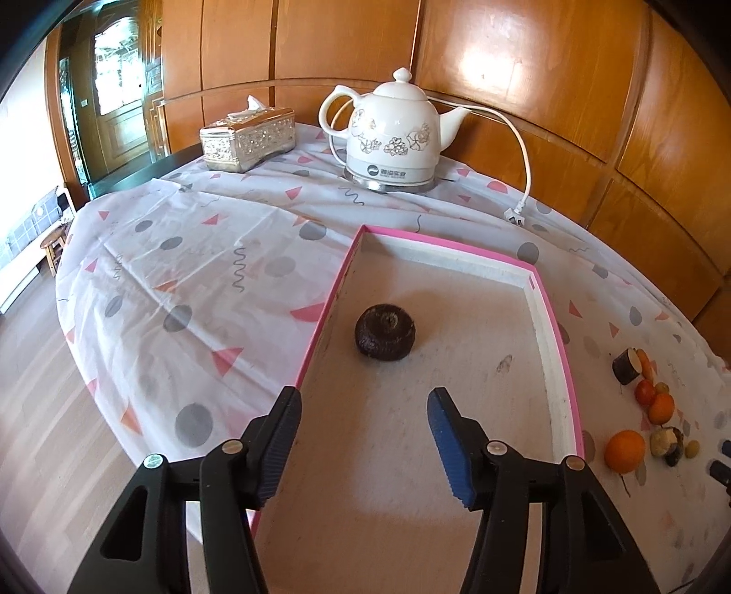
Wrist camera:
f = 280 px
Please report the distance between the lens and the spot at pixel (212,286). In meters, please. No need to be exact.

About 0.24 meters.

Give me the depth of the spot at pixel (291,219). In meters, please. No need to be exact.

The spot at pixel (291,219) sits about 0.31 meters away.

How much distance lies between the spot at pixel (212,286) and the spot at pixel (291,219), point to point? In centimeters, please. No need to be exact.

Somewhere around 13 centimeters.

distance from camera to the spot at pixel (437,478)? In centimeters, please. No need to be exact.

It's 15 centimeters away.

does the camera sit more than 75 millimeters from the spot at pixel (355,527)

Yes.

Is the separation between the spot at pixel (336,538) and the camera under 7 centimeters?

No.

